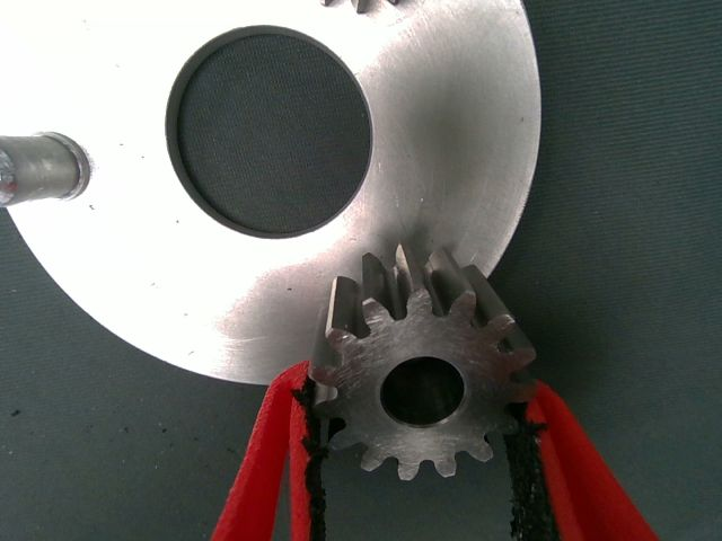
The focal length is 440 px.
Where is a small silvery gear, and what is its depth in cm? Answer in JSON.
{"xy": [423, 378], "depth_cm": 8.3}
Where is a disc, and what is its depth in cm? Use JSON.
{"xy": [451, 169], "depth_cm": 11.0}
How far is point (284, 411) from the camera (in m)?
0.08
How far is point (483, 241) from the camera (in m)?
0.12
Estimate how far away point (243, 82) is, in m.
0.11
